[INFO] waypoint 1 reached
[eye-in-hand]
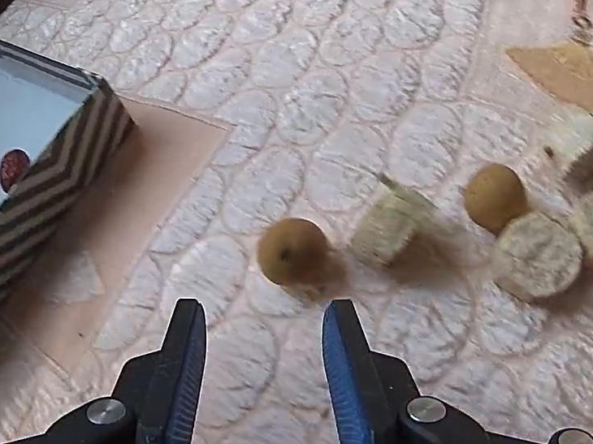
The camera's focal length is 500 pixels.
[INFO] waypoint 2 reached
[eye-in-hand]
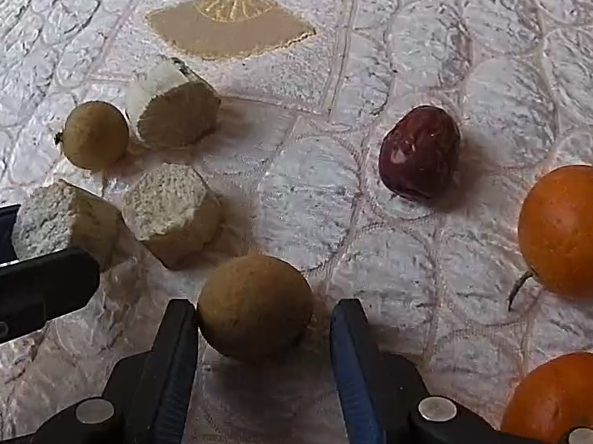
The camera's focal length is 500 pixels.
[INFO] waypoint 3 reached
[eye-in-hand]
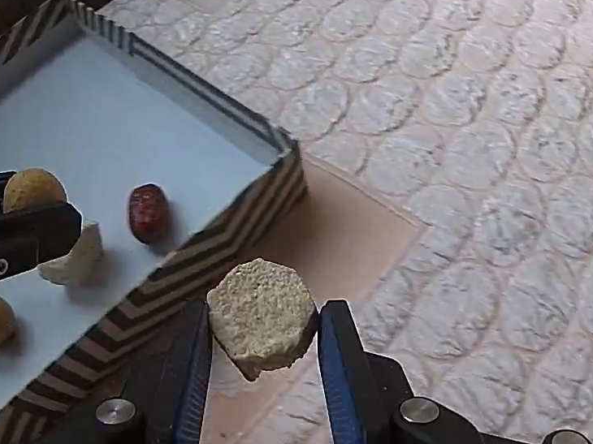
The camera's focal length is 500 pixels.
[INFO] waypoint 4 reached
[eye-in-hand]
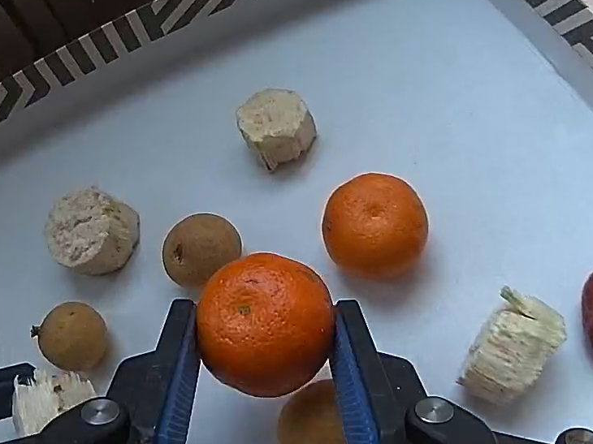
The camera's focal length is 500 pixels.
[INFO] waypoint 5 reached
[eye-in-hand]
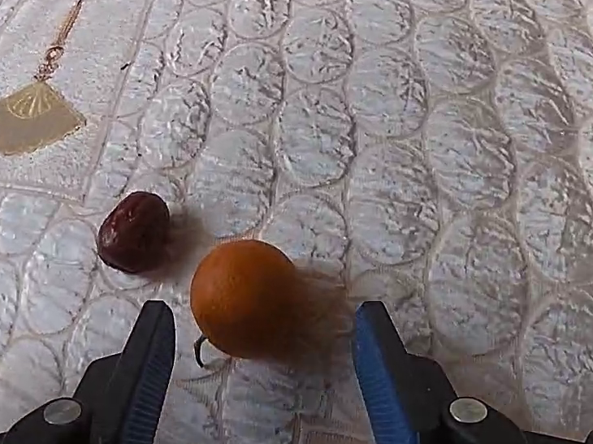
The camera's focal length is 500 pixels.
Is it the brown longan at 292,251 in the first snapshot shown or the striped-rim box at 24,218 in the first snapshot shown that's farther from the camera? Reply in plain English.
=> The striped-rim box is the farther one.
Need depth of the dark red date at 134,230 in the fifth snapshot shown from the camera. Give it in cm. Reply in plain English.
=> About 15.6 cm from the camera.
